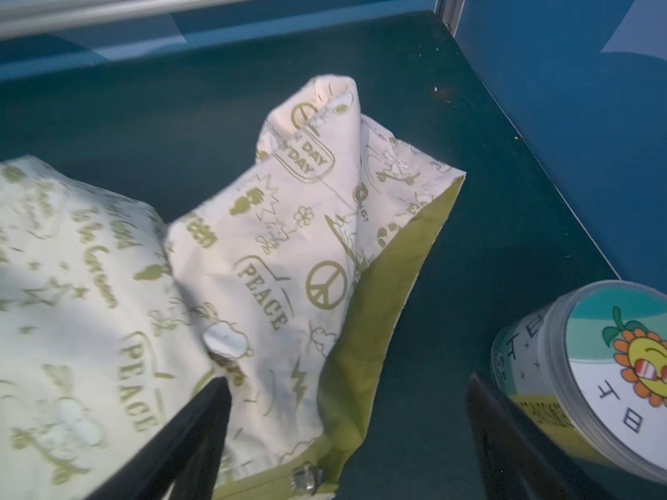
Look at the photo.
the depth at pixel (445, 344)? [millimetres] 228 millimetres
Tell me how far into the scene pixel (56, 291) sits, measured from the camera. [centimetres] 17.6 centimetres
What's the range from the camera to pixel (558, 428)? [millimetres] 149 millimetres
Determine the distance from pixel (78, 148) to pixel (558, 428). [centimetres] 50.7 centimetres
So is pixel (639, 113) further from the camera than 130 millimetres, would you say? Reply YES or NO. YES
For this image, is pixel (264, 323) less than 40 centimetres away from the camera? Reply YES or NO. YES
